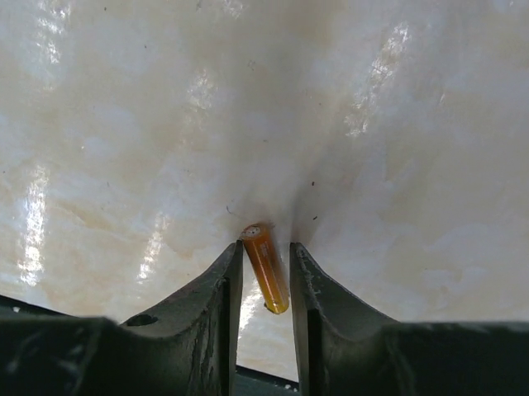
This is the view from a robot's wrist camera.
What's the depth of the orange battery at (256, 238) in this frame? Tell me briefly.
Maybe 14.2 cm.
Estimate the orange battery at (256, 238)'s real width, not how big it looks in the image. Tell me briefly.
Around 1.1 cm across.
